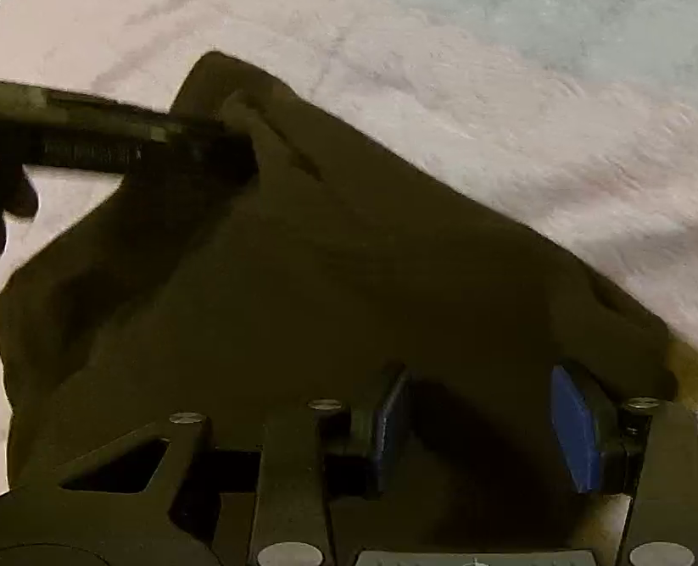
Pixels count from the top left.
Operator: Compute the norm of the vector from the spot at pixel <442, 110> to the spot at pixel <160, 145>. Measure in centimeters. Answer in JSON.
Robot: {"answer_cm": 10.3}
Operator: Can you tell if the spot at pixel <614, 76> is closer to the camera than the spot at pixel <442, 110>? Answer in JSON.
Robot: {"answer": true}
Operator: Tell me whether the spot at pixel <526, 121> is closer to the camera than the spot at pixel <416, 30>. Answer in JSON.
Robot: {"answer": true}
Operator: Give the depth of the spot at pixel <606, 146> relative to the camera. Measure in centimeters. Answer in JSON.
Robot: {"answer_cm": 17.6}
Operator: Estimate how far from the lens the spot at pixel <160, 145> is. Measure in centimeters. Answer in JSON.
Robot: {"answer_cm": 21.2}
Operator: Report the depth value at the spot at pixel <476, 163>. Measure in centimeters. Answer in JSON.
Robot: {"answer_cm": 20.4}
